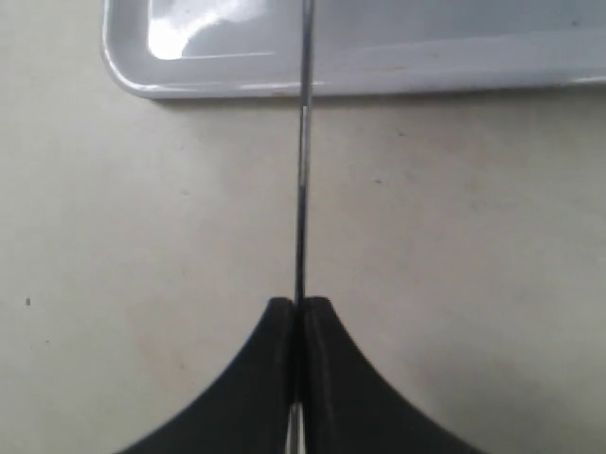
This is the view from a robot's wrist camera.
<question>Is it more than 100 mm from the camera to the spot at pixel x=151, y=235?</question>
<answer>Yep</answer>
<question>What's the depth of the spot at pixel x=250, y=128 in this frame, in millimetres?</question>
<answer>The camera is 195 mm from the spot at pixel x=250, y=128.</answer>
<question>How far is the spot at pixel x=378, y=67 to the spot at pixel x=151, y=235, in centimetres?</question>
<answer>I get 12.2 cm.</answer>
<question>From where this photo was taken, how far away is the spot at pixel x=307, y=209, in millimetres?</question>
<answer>I'd say 183 mm.</answer>
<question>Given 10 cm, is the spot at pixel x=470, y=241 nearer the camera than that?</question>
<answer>Nope</answer>
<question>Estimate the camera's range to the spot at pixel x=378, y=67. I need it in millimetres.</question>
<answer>About 169 mm from the camera.</answer>
